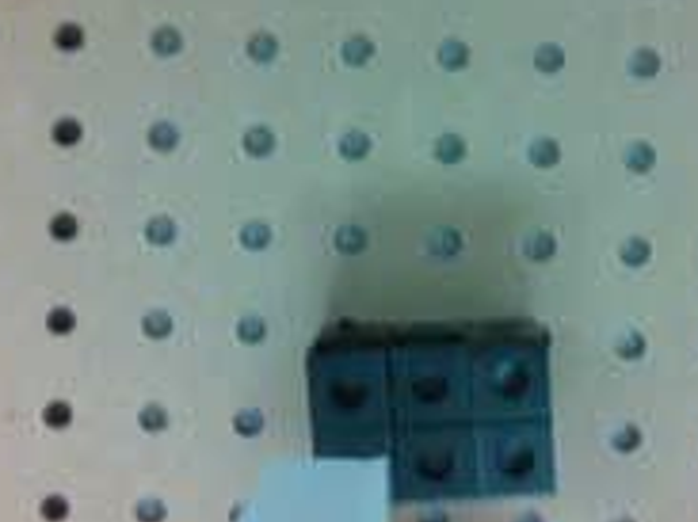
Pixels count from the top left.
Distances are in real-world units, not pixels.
Let me check the distance from point x=581, y=139 to point x=471, y=455.

Approximately 3.5 inches

Quick check: how far is point x=318, y=394 from point x=657, y=283?

Approximately 3.8 inches

From this vantage point, how far off is point x=459, y=173?

Approximately 12.2 inches

